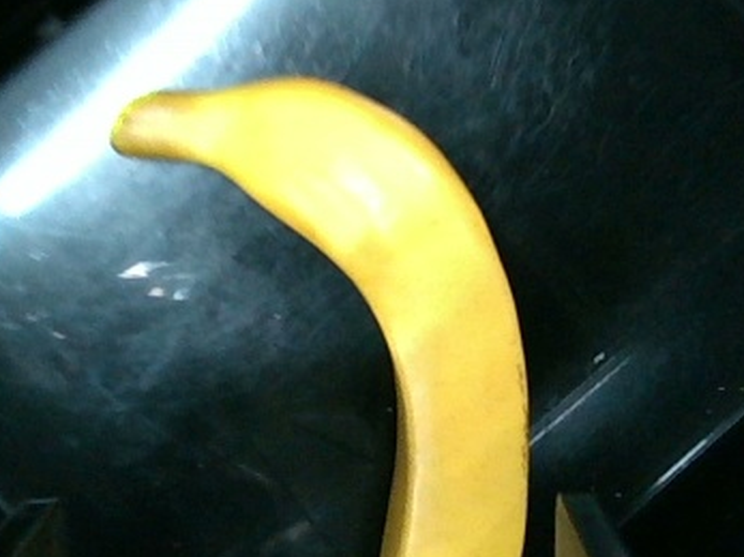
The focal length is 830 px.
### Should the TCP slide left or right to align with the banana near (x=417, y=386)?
right

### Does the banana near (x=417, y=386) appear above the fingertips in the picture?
yes

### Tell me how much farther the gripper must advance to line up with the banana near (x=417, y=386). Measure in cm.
3.4 cm

